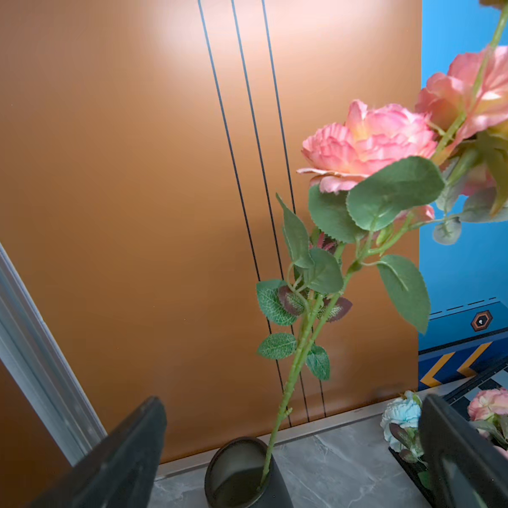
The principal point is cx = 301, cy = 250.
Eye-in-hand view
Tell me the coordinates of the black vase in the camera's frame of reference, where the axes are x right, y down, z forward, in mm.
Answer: (-60, 210, 296)
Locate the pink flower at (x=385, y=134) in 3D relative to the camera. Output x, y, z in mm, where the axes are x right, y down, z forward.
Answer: (41, -48, 126)
